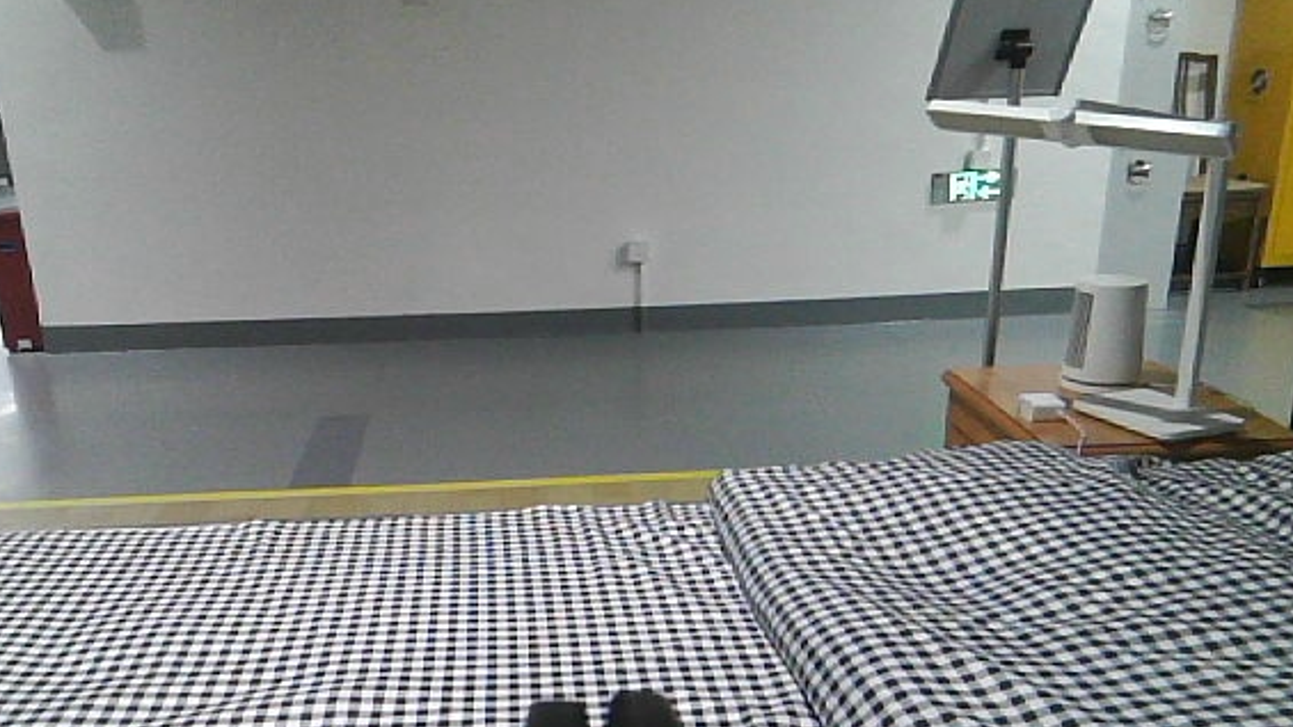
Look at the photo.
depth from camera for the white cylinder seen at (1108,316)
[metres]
approximately 1.894 metres
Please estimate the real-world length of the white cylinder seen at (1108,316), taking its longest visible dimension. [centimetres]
approximately 18.2 centimetres
